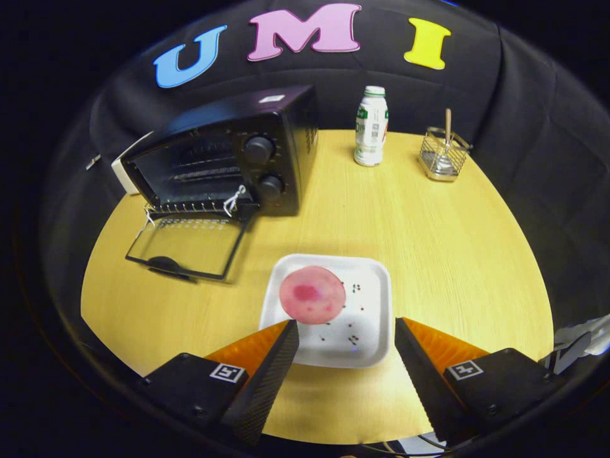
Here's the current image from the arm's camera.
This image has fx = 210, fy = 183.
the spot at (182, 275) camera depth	11.4 inches
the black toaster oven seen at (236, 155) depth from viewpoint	9.6 inches
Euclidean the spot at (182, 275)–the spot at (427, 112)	36.3 inches
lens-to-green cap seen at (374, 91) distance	11.4 inches
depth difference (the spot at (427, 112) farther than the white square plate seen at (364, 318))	14.1 inches
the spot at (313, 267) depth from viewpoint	10.6 inches
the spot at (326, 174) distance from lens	16.3 inches
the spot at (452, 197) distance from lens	12.9 inches
